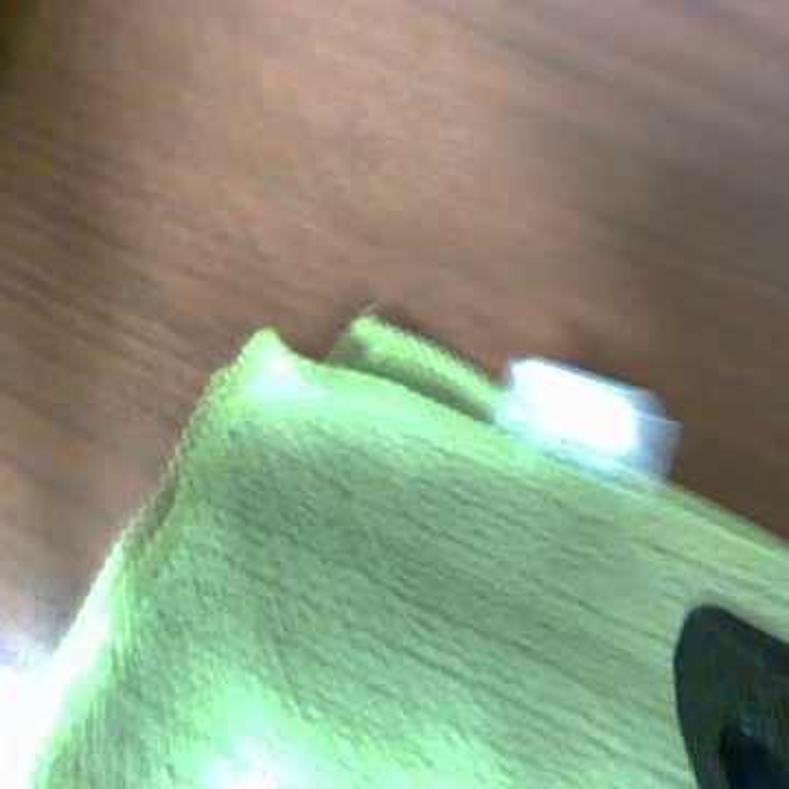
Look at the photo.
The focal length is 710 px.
How far in front of the tool tip does the green cloth located at (389, 601) sit along the gripper's axis, ignoring sideways offset?
Options: 8.1 cm | 3.9 cm
-> 3.9 cm
Should the end effector go left or right so it's aligned with the green cloth located at (389, 601)?
Options: right | left
-> right
